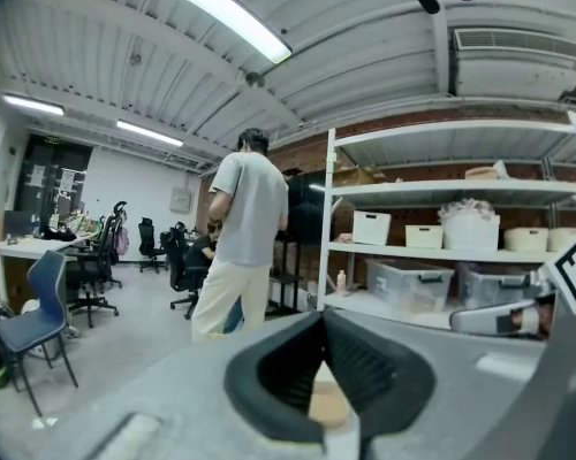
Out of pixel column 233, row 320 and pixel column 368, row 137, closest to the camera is pixel column 368, row 137.
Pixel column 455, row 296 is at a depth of 0.98 meters.
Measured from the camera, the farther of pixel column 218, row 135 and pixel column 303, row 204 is pixel column 218, row 135.
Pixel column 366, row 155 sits 1.38 meters from the camera.
